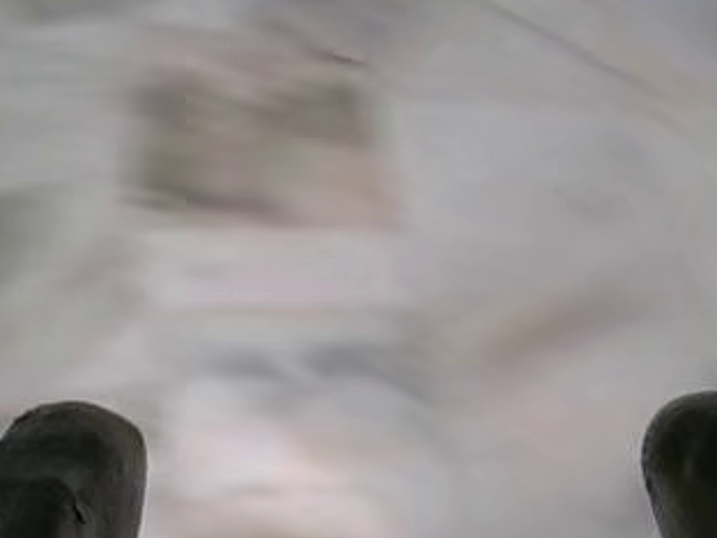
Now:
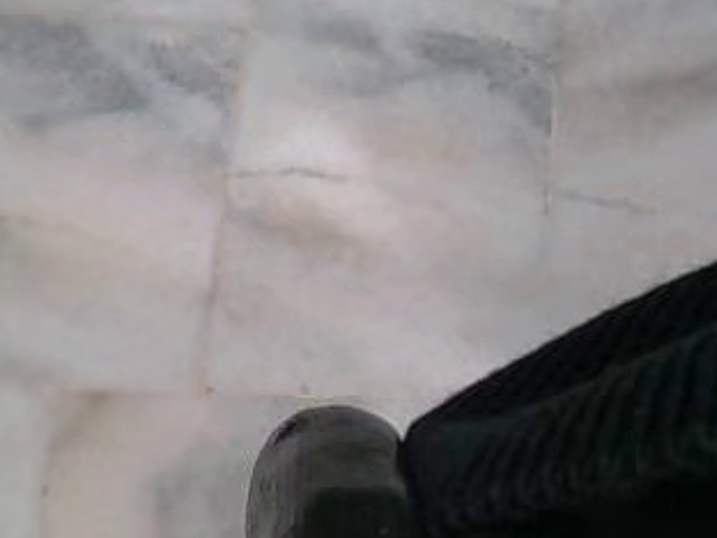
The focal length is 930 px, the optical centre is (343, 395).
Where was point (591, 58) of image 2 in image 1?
[450, 337]
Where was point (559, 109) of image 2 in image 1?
[437, 385]
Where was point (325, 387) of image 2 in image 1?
out of view
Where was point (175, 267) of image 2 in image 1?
out of view
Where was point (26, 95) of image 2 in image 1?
out of view
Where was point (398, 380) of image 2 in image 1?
out of view
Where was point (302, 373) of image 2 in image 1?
out of view
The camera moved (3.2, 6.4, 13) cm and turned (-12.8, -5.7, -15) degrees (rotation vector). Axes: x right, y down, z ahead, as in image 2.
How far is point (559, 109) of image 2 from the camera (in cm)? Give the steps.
Same point in image 1: (437, 385)
Lens distortion: small
Corrected for the turn = (437, 385) rotated by (12.8, 5.7, 15) degrees = (562, 212)
Disparity in y = 212 - 109 = 103 px
Pixels from centre = 212 - 395 = -183 px
Depth = (focal length * move down - pixels from centre * move ahead) / disparity = (930 * 6.4 - (-183) * 13) / 103 = (5952 - (-2379)) / 103 = 8331 / 103 = 80.9 cm
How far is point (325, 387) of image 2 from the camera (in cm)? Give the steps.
Same point in image 1: out of view, so can't triangulate
Estimated depth: about 73.5 cm
